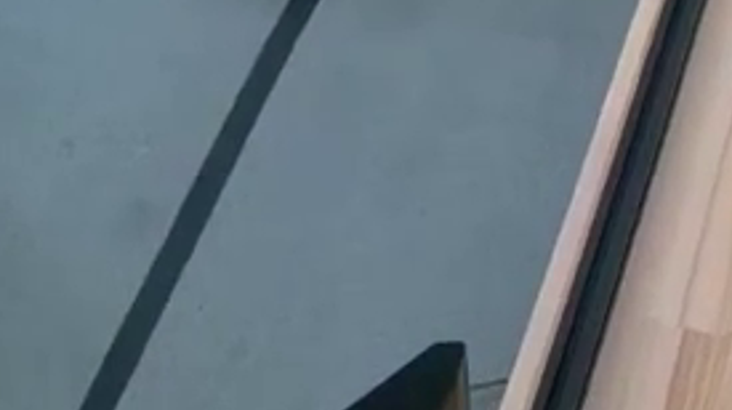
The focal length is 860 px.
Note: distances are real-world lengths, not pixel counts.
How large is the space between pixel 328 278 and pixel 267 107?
42.5cm

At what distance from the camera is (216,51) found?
1.927 m

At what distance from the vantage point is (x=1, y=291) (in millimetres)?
1837

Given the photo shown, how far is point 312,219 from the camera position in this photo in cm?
161.9

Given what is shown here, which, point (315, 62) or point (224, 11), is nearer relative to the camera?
point (315, 62)

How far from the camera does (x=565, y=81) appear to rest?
153.7 centimetres

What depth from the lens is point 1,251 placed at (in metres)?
1.889

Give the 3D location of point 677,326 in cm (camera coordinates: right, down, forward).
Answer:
(15.7, 6.1, 41.5)

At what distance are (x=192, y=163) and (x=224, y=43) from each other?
0.956 ft

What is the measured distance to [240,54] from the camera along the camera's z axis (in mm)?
1894

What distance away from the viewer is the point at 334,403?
1430mm

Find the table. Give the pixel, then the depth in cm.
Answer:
(597,283), 43.2 cm

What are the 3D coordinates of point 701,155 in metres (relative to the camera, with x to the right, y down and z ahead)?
(0.184, -0.028, 0.452)

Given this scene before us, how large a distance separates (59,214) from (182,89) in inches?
13.71

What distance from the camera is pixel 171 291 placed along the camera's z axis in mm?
1671

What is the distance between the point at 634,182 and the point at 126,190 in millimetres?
1512

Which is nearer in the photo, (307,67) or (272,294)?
(272,294)

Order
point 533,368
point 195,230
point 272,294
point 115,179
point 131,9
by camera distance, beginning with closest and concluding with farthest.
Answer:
point 533,368 → point 272,294 → point 195,230 → point 115,179 → point 131,9
